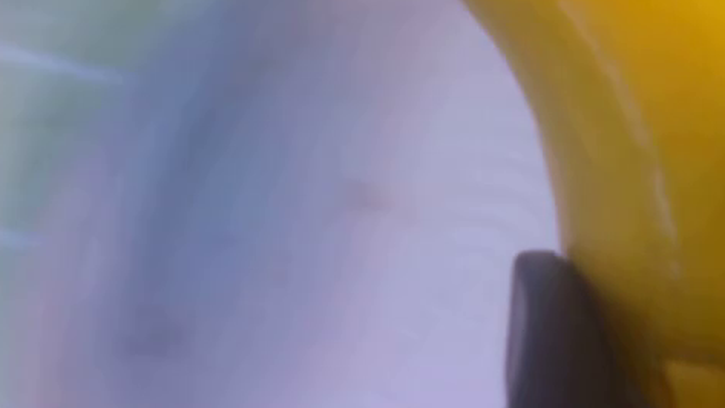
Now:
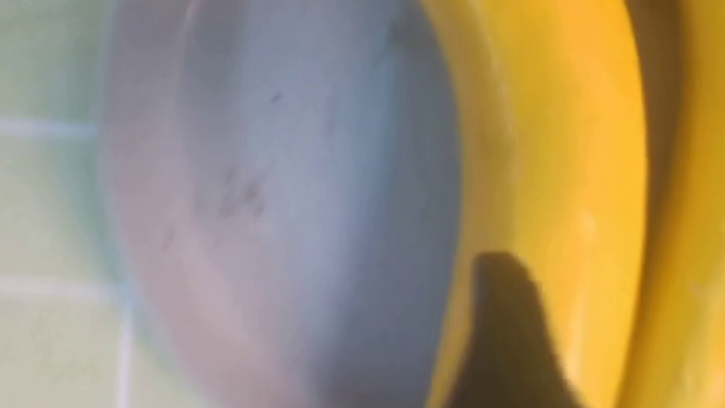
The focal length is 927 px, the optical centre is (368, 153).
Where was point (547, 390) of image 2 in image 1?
on the gripper
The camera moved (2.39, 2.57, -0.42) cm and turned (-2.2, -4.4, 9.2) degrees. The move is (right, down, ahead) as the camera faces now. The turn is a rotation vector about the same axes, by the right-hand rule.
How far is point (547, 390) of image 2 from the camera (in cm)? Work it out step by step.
Match in image 1: it moves with the camera, so can't triangulate
Depth ≈ 8.2 cm
